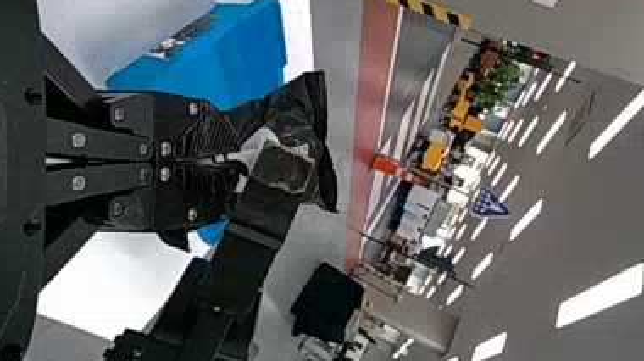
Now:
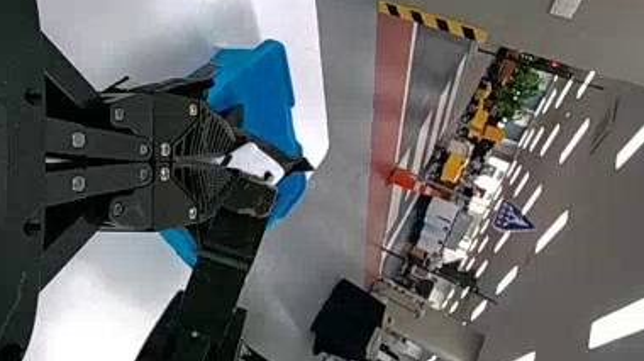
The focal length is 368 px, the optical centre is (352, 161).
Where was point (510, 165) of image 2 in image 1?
[489, 155]
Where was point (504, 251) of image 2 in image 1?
[481, 238]
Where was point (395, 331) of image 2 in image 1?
[373, 315]
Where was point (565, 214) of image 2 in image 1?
[539, 203]
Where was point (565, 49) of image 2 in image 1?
[547, 38]
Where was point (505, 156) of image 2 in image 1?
[484, 147]
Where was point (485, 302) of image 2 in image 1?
[461, 287]
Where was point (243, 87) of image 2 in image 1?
[238, 41]
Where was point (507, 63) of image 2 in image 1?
[490, 55]
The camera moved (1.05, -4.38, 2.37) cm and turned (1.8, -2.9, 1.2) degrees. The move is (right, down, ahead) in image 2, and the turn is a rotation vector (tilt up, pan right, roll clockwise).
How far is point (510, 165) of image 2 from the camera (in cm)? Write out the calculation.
Match in image 1: (489, 155)
Lens distortion: small
Without the rotation = (489, 155) rotated by (-1.8, 2.9, -1.2) degrees = (511, 163)
Parallax in y = 163 - 165 = -2 px, too small to triangulate
Depth: about 913.3 cm
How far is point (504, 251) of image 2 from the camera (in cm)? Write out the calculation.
Match in image 1: (481, 238)
Lens distortion: small
Without the rotation = (481, 238) rotated by (-1.8, 2.9, -1.2) degrees = (505, 249)
Parallax in y = 249 - 251 = -2 px, too small to triangulate
Depth: about 742.9 cm
